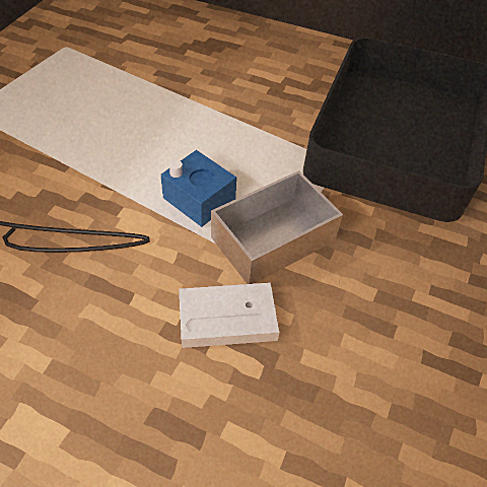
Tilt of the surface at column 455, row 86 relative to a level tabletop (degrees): 89 degrees
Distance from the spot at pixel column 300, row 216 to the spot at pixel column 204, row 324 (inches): 8.9 in
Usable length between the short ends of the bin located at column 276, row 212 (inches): 5.4 in
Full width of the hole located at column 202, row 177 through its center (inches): 1.4 in
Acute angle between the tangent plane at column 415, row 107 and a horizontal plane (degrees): 0 degrees
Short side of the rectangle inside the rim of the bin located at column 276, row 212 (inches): 3.4 in
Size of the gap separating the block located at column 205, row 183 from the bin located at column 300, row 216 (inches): 0.9 in
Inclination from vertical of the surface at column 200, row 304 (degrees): 90 degrees
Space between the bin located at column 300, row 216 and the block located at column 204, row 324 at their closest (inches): 0.4 in
